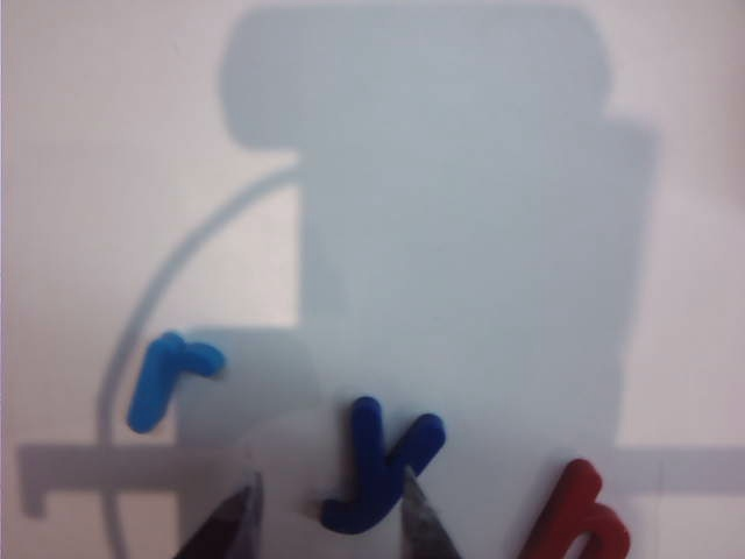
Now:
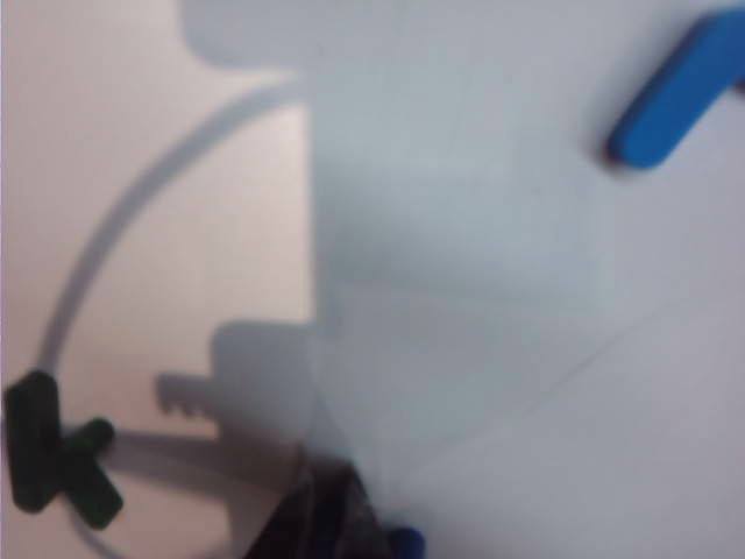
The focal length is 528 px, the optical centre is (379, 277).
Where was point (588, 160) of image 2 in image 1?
[124, 421]
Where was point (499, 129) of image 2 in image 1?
[67, 415]
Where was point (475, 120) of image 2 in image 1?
[51, 413]
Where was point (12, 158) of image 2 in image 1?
out of view
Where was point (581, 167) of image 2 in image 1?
[121, 426]
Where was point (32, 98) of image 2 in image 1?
out of view
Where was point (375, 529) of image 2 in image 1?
on the gripper
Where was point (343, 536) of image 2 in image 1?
on the gripper
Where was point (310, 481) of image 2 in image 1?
on the gripper
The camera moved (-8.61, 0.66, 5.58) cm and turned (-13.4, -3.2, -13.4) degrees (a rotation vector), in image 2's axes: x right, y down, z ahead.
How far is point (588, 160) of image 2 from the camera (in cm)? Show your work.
Same point in image 1: (124, 421)
Lens distortion: small
Without the rotation = (124, 421) rotated by (13.4, 3.2, 13.4) degrees = (154, 237)
Shift in x = 154 − 588 = -434 px
Pixels from centre = 154 − 379 = -225 px
Depth = (focal length × move right − pixels from centre × move ahead) ÷ shift = (528 × (-8.61) − (-225) × 5.58) ÷ (-434) = (-4546.08 − (-1255.5)) ÷ (-434) = -3290.58 ÷ (-434) = 7.6 cm
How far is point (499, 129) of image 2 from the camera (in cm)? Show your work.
Same point in image 1: (67, 415)
Lens distortion: small
Without the rotation = (67, 415) rotated by (13.4, 3.2, 13.4) degrees = (102, 219)
Shift in x = 102 − 499 = -397 px
Pixels from centre = 102 − 379 = -277 px
Depth = (focal length × move right − pixels from centre × move ahead) ÷ shift = (528 × (-8.61) − (-277) × 5.58) ÷ (-397) = (-4546.08 − (-1545.66)) ÷ (-397) = -3000.42 ÷ (-397) = 7.6 cm
